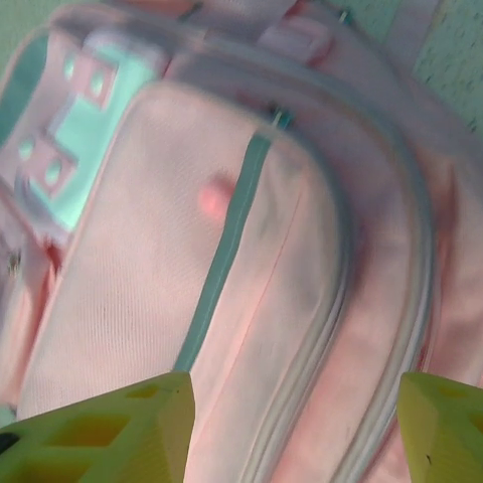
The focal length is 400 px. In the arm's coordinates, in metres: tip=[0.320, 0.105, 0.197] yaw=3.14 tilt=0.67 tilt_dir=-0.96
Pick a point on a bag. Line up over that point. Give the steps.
Bag: at (228, 195)
Spot straight below the gripper: (362, 347)
Error right in the image ≈ -0.051 m
Error up in the image ≈ 0.060 m
Image right, in the arm's axes = (cos(yaw), sin(yaw)) = (cos(3.14), sin(3.14)) = (-1.000, 0.002)
Image up, in the arm's axes = (-sin(yaw), cos(yaw)) = (-0.002, -1.000)
Move = error right · image right + error up · image up = -0.051 · (-1.000, 0.002) + 0.060 · (-0.002, -1.000) = (0.051, -0.060) m
New position = tip + move = (0.320, 0.105) + (0.051, -0.060) = (0.371, 0.045) m
Length of the move = √(0.051² + (-0.060)²) = 0.079 m
Lined up before the move (within 0.02 m)? 0.079 ≥ 0.02, so no
